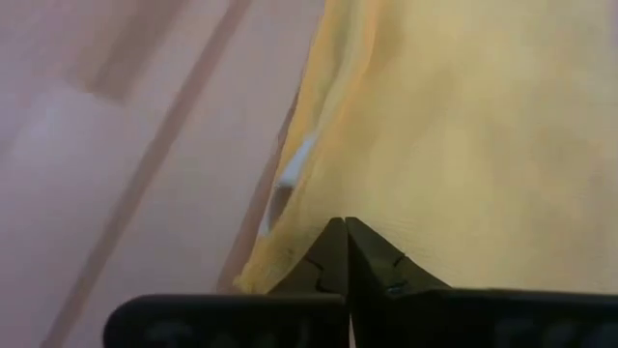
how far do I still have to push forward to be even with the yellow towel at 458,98 About 4.6cm.
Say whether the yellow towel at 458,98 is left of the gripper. No.
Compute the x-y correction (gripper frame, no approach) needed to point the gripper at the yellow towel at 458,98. Right: 5.5cm and up: 3.9cm.
